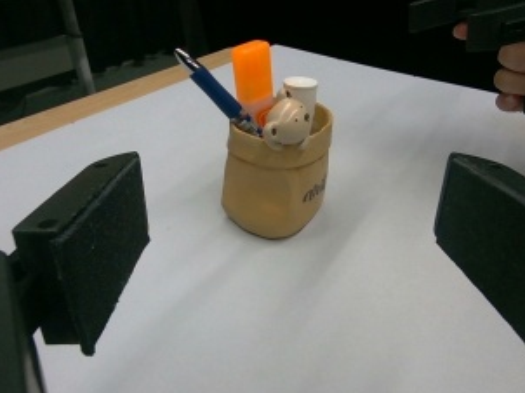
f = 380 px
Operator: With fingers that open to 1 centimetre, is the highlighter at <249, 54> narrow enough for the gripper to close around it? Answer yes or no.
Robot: no
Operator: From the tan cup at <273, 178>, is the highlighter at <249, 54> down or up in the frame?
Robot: up
